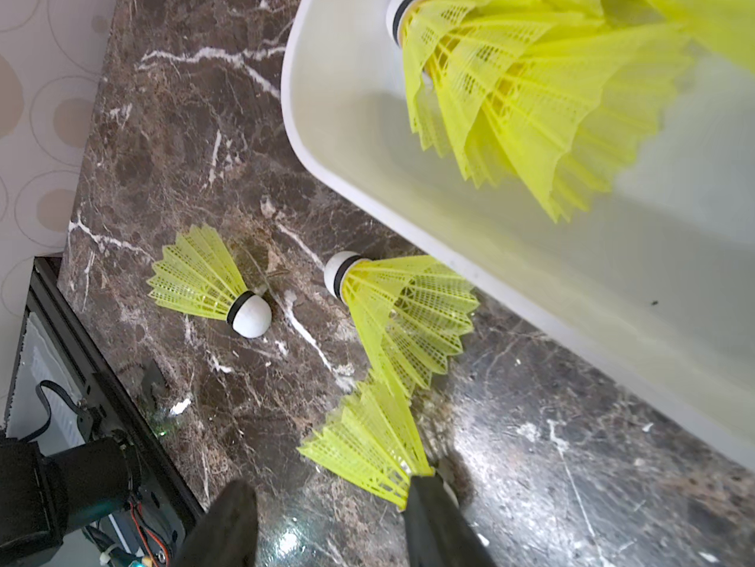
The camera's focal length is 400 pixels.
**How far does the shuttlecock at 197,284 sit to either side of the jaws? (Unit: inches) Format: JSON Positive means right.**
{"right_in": -3.6}

